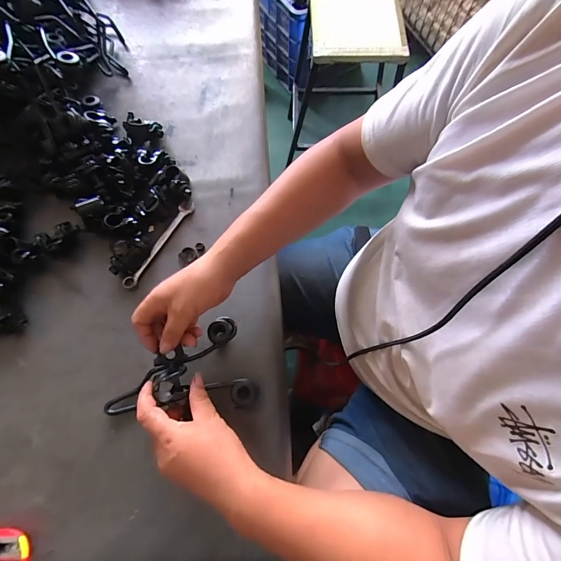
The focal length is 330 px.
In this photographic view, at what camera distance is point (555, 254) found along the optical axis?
20.5cm

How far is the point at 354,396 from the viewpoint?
551 mm

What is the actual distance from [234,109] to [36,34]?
334mm

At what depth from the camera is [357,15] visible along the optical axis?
3.371 ft

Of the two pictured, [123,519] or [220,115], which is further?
[220,115]

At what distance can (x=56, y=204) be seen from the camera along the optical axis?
533 millimetres

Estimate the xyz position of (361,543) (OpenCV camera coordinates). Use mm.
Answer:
(76, 246, 304)

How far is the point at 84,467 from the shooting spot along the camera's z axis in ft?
1.361

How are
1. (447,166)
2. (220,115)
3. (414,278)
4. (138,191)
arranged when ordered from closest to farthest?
(447,166) → (414,278) → (138,191) → (220,115)

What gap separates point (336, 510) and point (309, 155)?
1.287ft

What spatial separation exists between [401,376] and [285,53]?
1479mm

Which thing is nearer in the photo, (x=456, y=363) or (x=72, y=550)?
(x=456, y=363)

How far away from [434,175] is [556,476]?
239 mm

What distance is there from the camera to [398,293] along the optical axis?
0.371 metres

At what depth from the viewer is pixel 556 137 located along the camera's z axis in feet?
0.666

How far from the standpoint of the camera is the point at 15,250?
1.543 feet

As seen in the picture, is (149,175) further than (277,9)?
No

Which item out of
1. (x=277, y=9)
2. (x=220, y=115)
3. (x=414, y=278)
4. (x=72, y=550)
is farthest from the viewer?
(x=277, y=9)

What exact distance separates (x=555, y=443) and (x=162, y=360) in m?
0.383

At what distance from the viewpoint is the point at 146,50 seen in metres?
0.632

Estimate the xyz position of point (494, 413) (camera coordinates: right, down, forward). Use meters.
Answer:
(0.172, 0.107, 0.262)

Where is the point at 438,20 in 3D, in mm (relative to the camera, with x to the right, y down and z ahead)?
(636, -1044, 1308)

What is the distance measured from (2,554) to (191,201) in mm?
502
